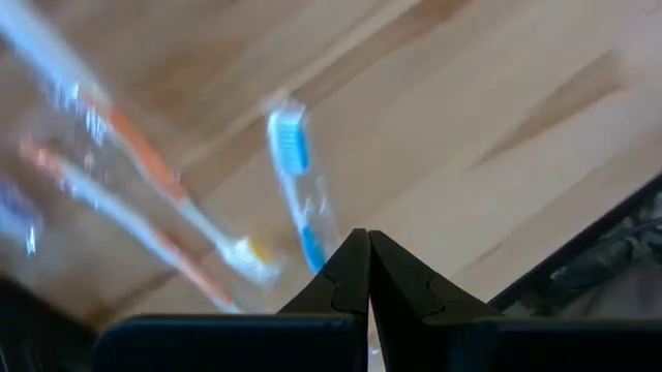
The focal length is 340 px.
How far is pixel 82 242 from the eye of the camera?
158mm

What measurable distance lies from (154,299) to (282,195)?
0.295 feet

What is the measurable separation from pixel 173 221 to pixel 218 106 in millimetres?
63

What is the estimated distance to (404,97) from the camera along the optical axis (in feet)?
0.614

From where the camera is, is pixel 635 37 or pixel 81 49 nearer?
pixel 81 49

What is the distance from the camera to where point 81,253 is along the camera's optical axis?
0.160 metres

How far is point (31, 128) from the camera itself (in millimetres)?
133

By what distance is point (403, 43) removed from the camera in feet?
0.574

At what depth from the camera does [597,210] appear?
291mm

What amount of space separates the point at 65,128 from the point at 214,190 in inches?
2.59

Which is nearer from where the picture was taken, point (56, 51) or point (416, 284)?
point (416, 284)

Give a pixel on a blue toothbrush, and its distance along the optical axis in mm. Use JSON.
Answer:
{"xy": [295, 197], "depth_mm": 188}

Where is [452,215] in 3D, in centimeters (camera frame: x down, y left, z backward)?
(1.8, -8.4, -23.5)

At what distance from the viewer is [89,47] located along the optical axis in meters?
0.131

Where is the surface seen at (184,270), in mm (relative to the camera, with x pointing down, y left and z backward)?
(44, 80, -181)

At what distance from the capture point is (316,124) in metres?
0.176

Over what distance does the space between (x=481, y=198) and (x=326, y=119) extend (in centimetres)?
13.3

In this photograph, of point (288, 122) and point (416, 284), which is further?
point (288, 122)
